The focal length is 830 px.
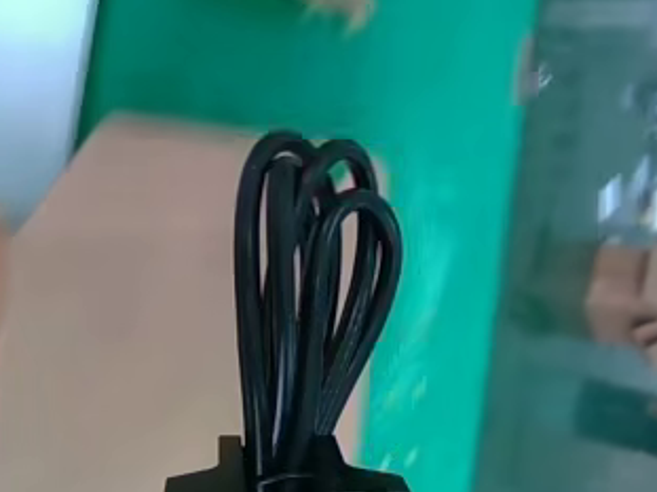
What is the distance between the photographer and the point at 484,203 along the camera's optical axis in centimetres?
82.8

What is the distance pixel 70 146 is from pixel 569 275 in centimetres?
396.6

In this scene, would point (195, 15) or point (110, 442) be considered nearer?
point (110, 442)

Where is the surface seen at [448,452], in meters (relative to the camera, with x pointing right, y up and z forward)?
(0.111, -0.194, 0.815)

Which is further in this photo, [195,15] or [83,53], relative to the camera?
[195,15]

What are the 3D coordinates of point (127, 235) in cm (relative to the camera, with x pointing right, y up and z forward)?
(-8.1, 0.4, 32.7)

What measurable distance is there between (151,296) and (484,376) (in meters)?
0.586

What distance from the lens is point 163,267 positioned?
345 mm

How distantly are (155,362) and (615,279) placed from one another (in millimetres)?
4166

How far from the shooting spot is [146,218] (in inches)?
13.06

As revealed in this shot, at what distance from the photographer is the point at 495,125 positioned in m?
0.831

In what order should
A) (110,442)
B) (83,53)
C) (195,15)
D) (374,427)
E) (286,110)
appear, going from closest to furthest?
(110,442)
(83,53)
(195,15)
(286,110)
(374,427)

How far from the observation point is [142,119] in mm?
413

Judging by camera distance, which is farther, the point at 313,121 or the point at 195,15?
the point at 313,121

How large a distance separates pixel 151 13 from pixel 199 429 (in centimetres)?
20.4

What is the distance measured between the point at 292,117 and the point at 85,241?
0.238 meters

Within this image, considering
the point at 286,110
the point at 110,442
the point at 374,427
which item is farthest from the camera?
the point at 374,427

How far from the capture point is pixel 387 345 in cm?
68.0

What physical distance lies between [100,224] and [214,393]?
108mm

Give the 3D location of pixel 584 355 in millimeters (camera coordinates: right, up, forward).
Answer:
(1293, -553, 4448)

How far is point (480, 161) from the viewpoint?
80.7 centimetres

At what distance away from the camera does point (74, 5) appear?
0.372 metres

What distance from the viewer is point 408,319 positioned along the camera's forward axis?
70.9cm
